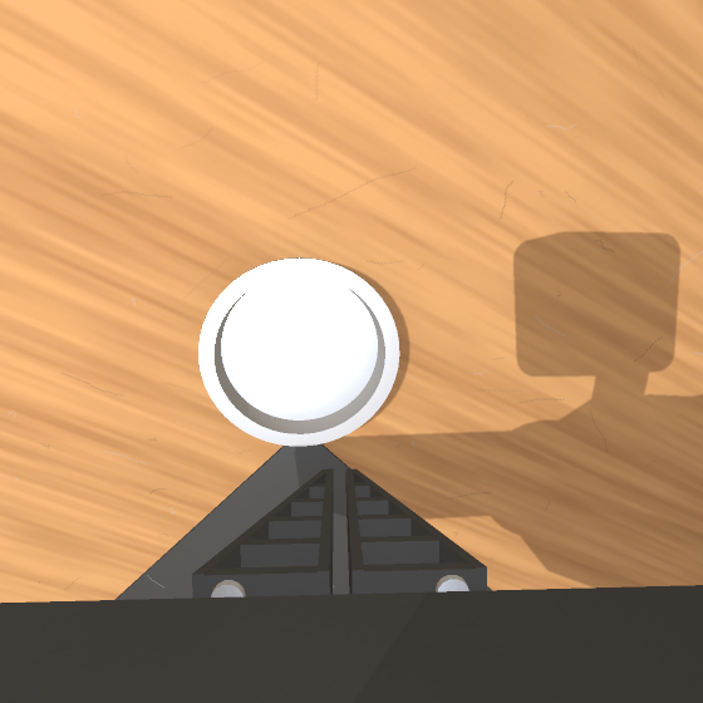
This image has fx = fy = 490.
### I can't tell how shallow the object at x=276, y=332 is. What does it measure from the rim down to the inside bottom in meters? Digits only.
0.008

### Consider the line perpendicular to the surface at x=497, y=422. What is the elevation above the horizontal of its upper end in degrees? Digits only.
90

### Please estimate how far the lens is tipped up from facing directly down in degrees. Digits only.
21

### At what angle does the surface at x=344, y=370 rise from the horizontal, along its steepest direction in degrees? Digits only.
0

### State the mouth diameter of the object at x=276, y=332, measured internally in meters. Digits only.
0.055

